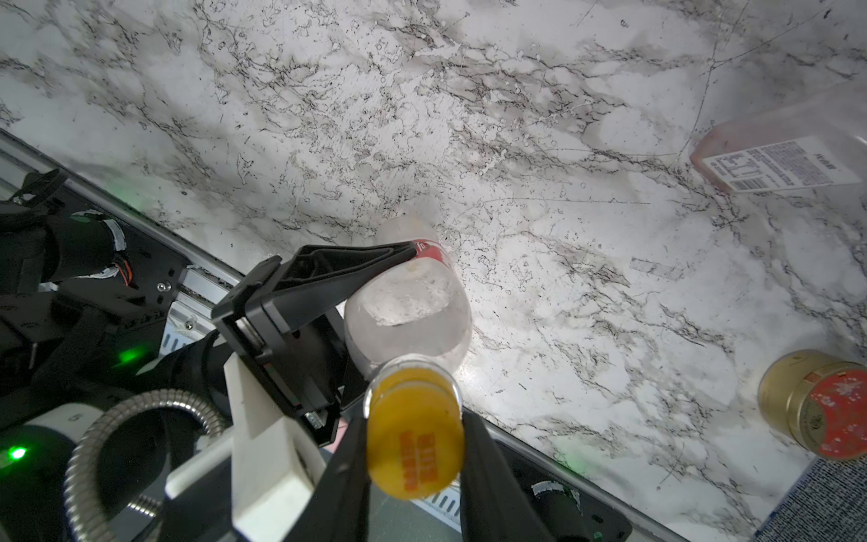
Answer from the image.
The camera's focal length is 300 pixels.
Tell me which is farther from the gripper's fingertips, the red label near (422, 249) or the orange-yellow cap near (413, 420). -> the red label
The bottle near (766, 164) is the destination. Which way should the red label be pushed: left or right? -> right
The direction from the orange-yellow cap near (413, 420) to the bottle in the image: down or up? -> up
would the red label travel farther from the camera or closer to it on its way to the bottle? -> farther
